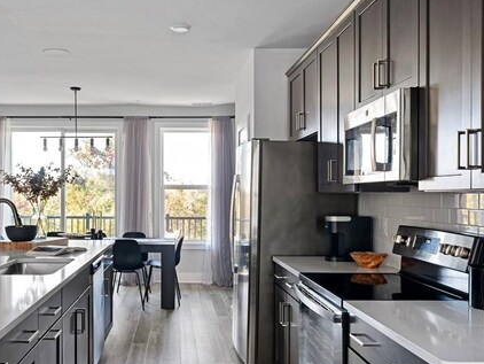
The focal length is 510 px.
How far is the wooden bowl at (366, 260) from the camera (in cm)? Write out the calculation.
Endpoints: (350, 255), (387, 256)
Physical size ≈ 22.6 cm
Apparent size = √((387 − 350)² + (256 − 255)²) = 37 px
Depth = focal length × physical size / apparent size = 510 × 22.6 / 37 = 311.5 cm
